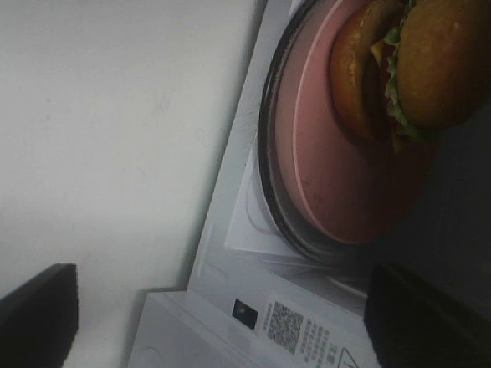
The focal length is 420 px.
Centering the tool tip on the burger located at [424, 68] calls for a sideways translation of five inches right.
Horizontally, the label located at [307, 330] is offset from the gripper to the right.
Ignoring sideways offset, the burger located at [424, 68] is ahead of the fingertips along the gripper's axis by seven inches.
